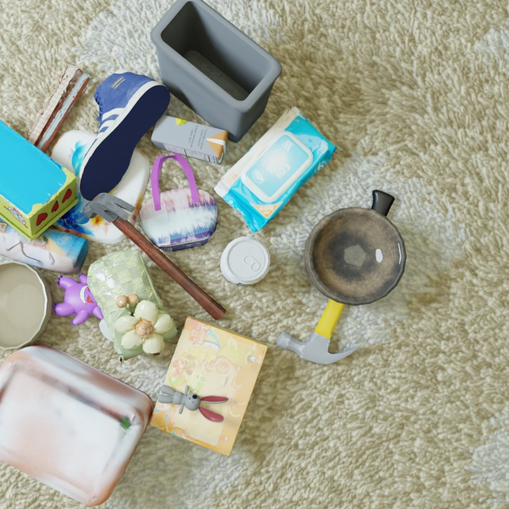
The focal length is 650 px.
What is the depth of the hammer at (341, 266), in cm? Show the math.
Opposite edges: (387, 193), (303, 359)
Real size parallel to the image plane: about 32.3 cm
Size in the image = sqrt((387 - 303)^2 + (359 - 193)^2) = 186 px
Distance from the camera = focal length * real size / size in the image = 650 * 32.3 / 186 = 112.9 cm
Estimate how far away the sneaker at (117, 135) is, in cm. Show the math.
Opposite edges: (155, 80), (81, 196)
Real size parallel to the image plane: about 23.8 cm
Size in the image = sqrt((155 - 81)^2 + (196 - 80)^2) = 138 px
Distance from the camera = focal length * real size / size in the image = 650 * 23.8 / 138 = 112.1 cm
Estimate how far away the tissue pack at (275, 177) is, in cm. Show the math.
Opposite edges: (315, 127), (234, 209)
Real size parallel to the image plane: about 20.0 cm
Size in the image = sqrt((315 - 234)^2 + (209 - 127)^2) = 115 px
Distance from the camera = focal length * real size / size in the image = 650 * 20.0 / 115 = 113.0 cm
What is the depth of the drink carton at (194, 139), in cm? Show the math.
Opposite edges: (153, 129), (226, 148)
Real size parallel to the image plane: about 13.1 cm
Size in the image = sqrt((226 - 153)^2 + (148 - 129)^2) = 75 px
Distance from the camera = focal length * real size / size in the image = 650 * 13.1 / 75 = 113.5 cm
